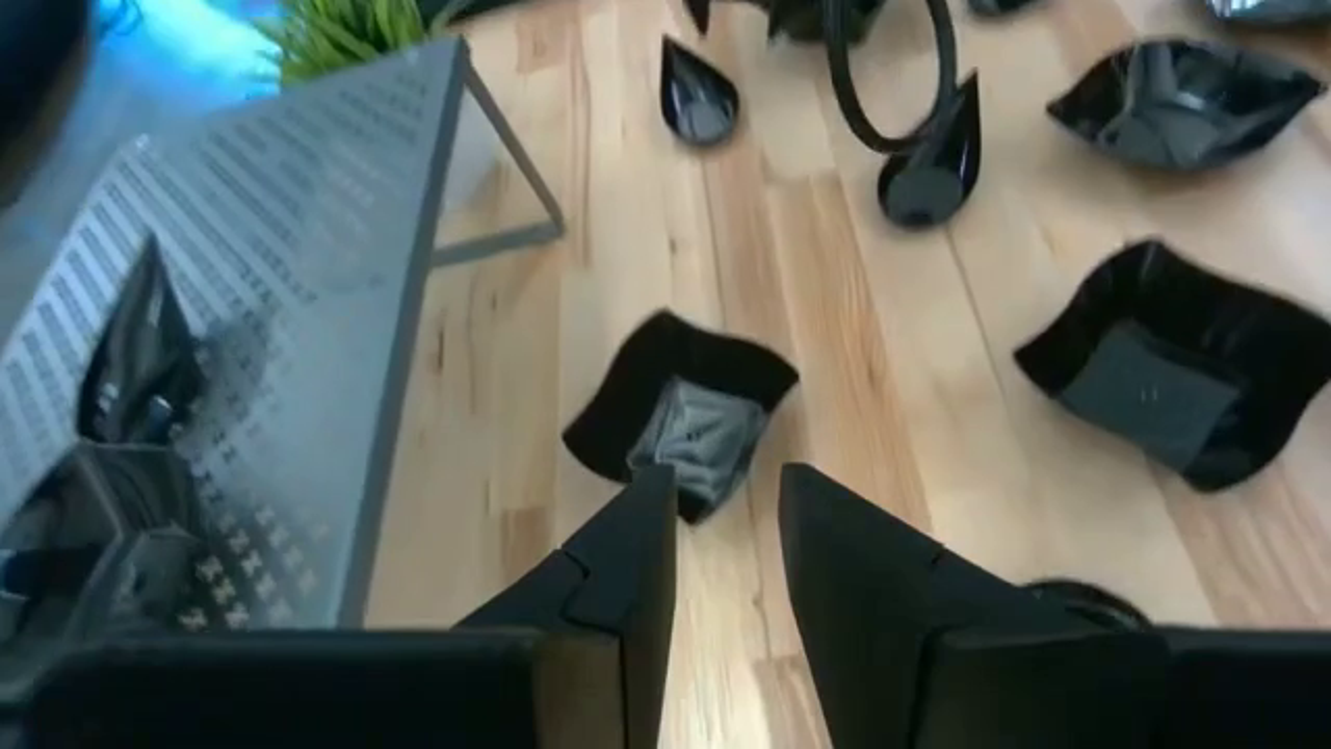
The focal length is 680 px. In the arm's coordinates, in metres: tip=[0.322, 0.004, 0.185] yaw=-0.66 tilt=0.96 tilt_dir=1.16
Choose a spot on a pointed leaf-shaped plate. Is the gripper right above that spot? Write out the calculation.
Pointed leaf-shaped plate: at (699, 94)
Spot straight below the gripper: (863, 680)
Error right in the image ≈ -0.045 m
Error up in the image ≈ 0.347 m
Image right, in the arm's axes = (cos(yaw), sin(yaw)) = (cos(-0.66), sin(-0.66)) = (0.790, -0.613)
Image up, in the arm's axes = (-sin(yaw), cos(yaw)) = (0.613, 0.790)
Move = error right × image right + error up × image up = -0.045 × (0.790, -0.613) + 0.347 × (0.613, 0.790) = (0.177, 0.302) m
Target = tip + move = (0.322, 0.004) + (0.177, 0.302) = (0.499, 0.306) m
Length of the move = √(0.177² + 0.302²) = 0.350 m
Lined up (within 0.02 m)? 0.350 ≥ 0.02, so no
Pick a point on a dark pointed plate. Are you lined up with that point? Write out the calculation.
Dark pointed plate: at (1180, 356)
Spot straight below the gripper: (863, 680)
Error right in the image ≈ 0.148 m
Error up in the image ≈ 0.116 m
Image right, in the arm's axes = (cos(yaw), sin(yaw)) = (cos(-0.66), sin(-0.66)) = (0.790, -0.613)
Image up, in the arm's axes = (-sin(yaw), cos(yaw)) = (0.613, 0.790)
Move = error right × image right + error up × image up = 0.148 × (0.790, -0.613) + 0.116 × (0.613, 0.790) = (0.188, 0.001) m
Target = tip + move = (0.322, 0.004) + (0.188, 0.001) = (0.510, 0.005) m
Length of the move = √(0.188² + 0.001²) = 0.188 m
Lined up (within 0.02 m)? 0.188 ≥ 0.02, so no
